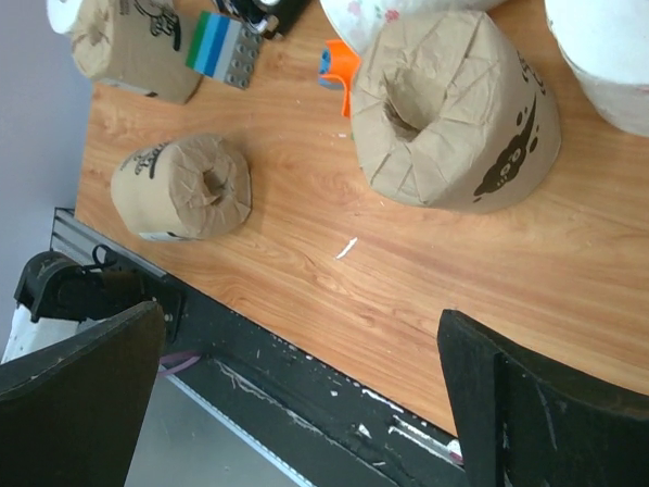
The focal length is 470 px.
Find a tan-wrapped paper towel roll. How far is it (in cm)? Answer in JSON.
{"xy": [179, 182], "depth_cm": 44.3}
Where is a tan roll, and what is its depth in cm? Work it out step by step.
Position in the image: (131, 35)
Edges: (73, 26), (185, 58)
Apparent span = sqrt((185 - 73)^2 + (58 - 26)^2) = 116 px
Actual span: about 12.8 cm
Depth = focal length * actual span / apparent span = 470 * 12.8 / 116 = 51.9 cm
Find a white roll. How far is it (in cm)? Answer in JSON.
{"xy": [62, 26], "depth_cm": 55.7}
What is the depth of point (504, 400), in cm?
9.4
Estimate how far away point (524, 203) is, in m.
0.336
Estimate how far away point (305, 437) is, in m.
0.461
